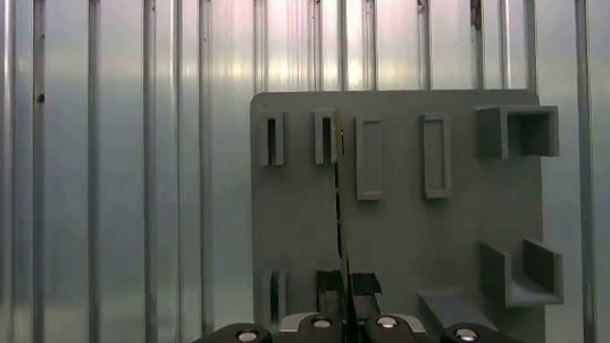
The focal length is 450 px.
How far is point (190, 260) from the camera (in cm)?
31.9
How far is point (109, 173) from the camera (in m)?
0.319
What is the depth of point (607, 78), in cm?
33.2
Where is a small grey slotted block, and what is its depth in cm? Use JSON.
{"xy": [540, 286], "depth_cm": 29.4}
